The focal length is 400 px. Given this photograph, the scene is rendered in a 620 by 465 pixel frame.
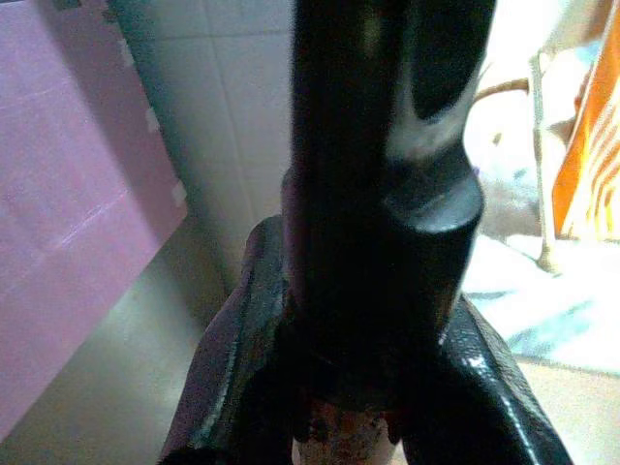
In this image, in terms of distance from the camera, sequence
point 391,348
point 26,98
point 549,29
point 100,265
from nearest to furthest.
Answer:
point 391,348 → point 26,98 → point 100,265 → point 549,29

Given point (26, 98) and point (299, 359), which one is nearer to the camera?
point (299, 359)

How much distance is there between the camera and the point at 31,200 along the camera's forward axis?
0.43m

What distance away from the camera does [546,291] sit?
105.0 cm

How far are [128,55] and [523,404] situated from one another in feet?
2.09

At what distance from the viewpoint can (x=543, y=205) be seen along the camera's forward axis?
1.09m

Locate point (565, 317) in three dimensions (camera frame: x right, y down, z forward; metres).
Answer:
(0.618, 0.215, 0.982)

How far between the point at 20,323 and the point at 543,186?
1.15m

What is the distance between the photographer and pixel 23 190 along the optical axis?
42.0 cm

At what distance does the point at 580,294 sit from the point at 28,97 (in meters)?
1.20

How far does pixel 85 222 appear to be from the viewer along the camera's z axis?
0.50 metres

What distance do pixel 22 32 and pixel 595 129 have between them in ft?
3.84

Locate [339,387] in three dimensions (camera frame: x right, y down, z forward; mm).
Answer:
(4, 25, 63)

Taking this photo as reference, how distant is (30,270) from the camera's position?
0.43m

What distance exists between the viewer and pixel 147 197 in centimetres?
61.2

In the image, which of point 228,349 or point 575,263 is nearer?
point 228,349

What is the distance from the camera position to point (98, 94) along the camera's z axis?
20.00 inches
